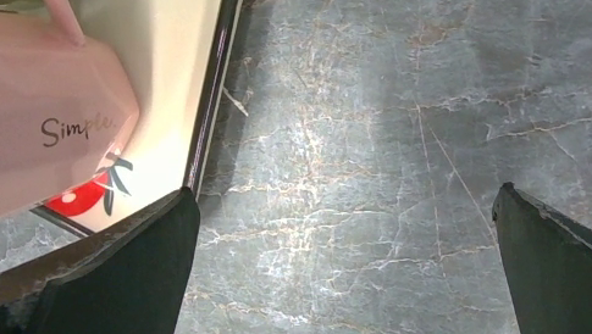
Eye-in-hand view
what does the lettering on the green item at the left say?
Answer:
It's pink, and it says "Simple."
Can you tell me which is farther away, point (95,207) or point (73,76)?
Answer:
point (95,207)
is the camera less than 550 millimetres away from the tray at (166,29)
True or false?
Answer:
true
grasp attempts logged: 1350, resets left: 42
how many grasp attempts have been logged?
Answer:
1350 grasp attempts
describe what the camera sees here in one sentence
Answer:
A pink item with "Simple." on it sits on a dark-rimmed cream tray with a red print, on a grey marble-look surface, with two dark gripper fingers at the lower edges.
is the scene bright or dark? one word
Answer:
Bright
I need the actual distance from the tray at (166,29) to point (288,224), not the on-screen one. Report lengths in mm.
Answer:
about 100 millimetres
